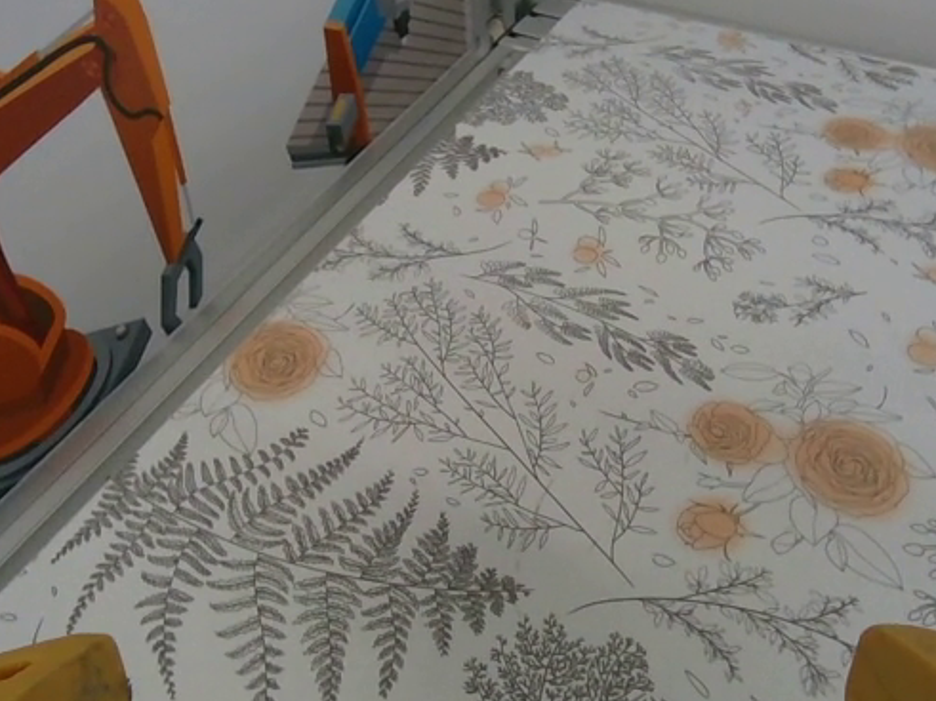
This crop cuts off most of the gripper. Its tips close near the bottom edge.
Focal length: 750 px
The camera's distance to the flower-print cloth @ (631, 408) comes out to 0.280m.
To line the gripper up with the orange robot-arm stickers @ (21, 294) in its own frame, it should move 0.183m left and 0.021m down.
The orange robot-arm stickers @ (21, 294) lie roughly 0.282m from the fingertips.
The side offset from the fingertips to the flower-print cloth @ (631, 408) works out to 0.056m right.
